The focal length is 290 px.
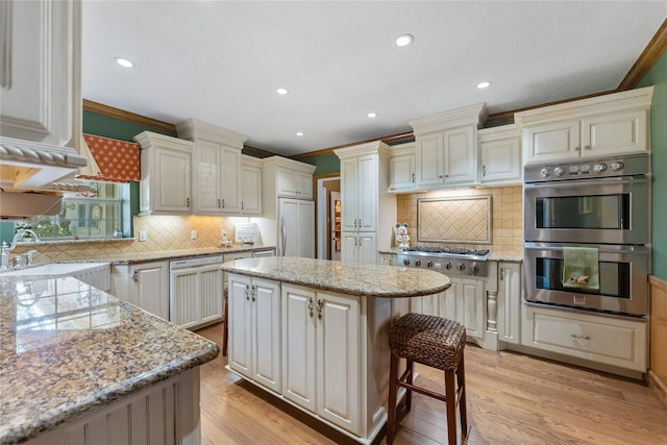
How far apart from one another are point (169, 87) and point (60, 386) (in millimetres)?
2761

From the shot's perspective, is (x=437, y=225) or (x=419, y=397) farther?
(x=437, y=225)

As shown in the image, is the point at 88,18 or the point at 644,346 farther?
the point at 644,346

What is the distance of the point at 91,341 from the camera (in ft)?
2.81

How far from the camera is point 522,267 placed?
277cm

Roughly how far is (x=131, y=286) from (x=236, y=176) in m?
1.87

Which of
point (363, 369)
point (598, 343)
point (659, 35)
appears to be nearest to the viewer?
point (363, 369)

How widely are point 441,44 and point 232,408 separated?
2.97 metres

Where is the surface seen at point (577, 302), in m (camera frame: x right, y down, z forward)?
(2.13, 0.70, 2.51)

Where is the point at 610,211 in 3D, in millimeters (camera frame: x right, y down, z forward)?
(2308, -96, 2406)

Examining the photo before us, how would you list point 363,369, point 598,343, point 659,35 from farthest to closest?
point 598,343
point 659,35
point 363,369

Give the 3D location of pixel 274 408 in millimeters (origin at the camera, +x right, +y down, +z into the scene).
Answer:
(-411, 1295, 2014)

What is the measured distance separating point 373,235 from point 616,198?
232cm

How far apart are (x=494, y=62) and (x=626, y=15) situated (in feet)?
2.42

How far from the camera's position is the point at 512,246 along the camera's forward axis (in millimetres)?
3305

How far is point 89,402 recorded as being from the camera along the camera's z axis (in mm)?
588

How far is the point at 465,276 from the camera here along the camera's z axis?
9.89 ft

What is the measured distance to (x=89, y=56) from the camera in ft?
7.12

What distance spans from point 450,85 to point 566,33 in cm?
88

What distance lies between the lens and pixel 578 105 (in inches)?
99.0

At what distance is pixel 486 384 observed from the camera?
2.31 m

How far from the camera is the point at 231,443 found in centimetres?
170
